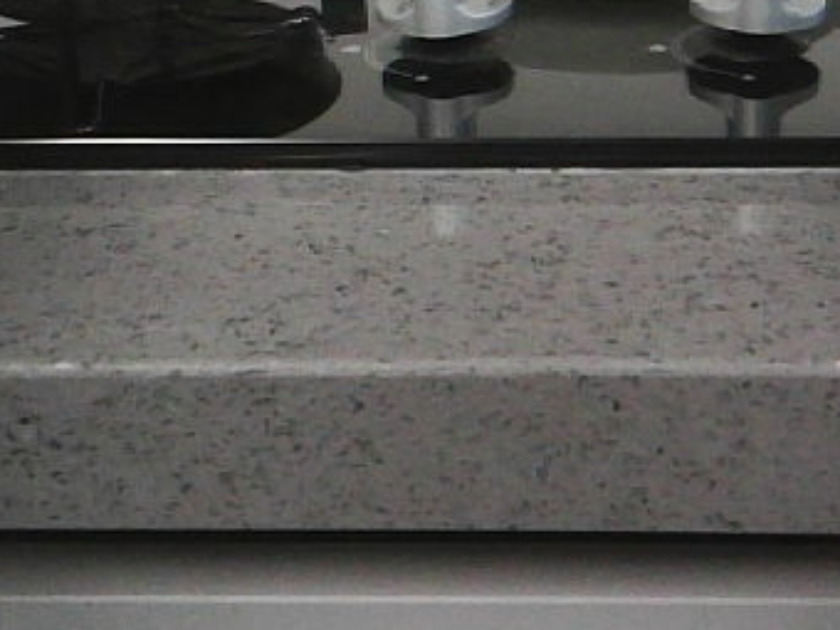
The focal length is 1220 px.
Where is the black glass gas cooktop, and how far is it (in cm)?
(591, 65), 41.1 cm
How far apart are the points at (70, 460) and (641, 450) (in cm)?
11.3
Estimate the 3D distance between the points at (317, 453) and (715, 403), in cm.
7.9
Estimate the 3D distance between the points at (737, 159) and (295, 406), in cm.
13.1
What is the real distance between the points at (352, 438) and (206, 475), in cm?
3.1
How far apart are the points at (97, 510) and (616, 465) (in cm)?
10.5
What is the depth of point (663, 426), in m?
0.24
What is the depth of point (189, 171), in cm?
31.1
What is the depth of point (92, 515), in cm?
24.6
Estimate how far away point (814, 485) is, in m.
0.24
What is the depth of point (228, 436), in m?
0.24
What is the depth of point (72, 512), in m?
0.25
